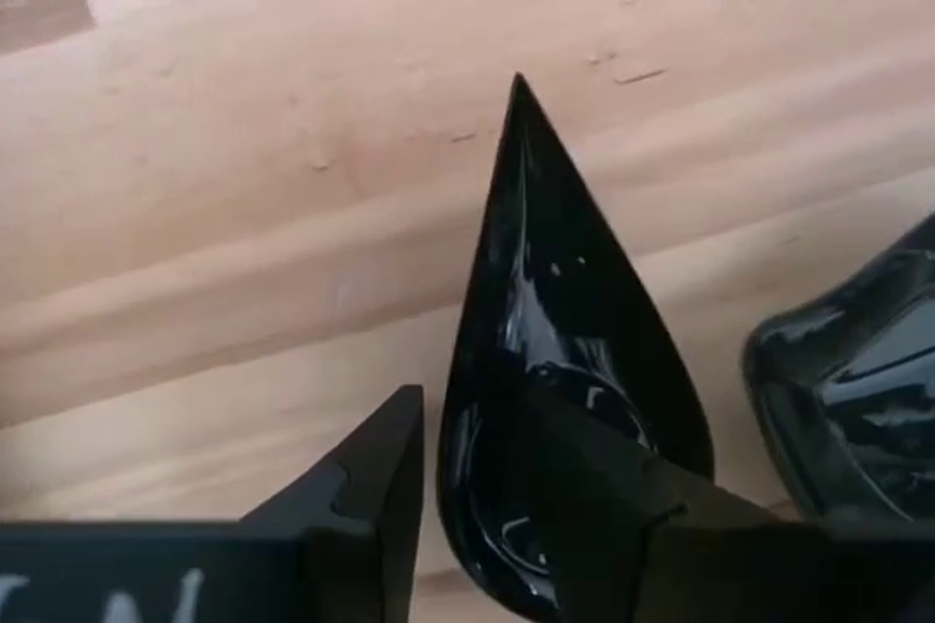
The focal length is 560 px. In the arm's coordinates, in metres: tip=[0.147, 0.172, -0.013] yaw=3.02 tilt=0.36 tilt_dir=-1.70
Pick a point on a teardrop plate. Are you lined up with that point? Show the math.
Teardrop plate: pixel (560, 362)
Spot straight below the gripper: (475, 415)
Gap right in the image ≈ 0.012 m
Gap up in the image ≈ 0.012 m
Image right, in the arm's axes = (cos(yaw), sin(yaw)) = (cos(3.02), sin(3.02)) = (-0.993, 0.121)
Image up, in the arm's axes = (-sin(yaw), cos(yaw)) = (-0.121, -0.993)
Move = gap right × image right + gap up × image up = 0.012 × (-0.993, 0.121) + 0.012 × (-0.121, -0.993) = (-0.013, -0.010) m
Goal = tip + move = (0.147, 0.172) + (-0.013, -0.010) = (0.134, 0.162) m
Distance to move = √((-0.013)² + (-0.010)²) = 0.016 m
Lined up (within 0.02 m)? 0.016 < 0.02, so yes
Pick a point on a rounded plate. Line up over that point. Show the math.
Rounded plate: pixel (880, 390)
Spot straight below the gripper: (475, 415)
Gap right in the image ≈ 0.061 m
Gap up in the image ≈ 0.007 m
Image right, in the arm's axes = (cos(yaw), sin(yaw)) = (cos(3.02), sin(3.02)) = (-0.993, 0.121)
Image up, in the arm's axes = (-sin(yaw), cos(yaw)) = (-0.121, -0.993)
Move = gap right × image right + gap up × image up = 0.061 × (-0.993, 0.121) + 0.007 × (-0.121, -0.993) = (-0.061, 0.000) m
Goal = tip + move = (0.147, 0.172) + (-0.061, 0.000) = (0.086, 0.172) m
Distance to move = √((-0.061)² + 0.000²) = 0.061 m
Already lined up (within 0.02 m)? 0.061 ≥ 0.02, so no
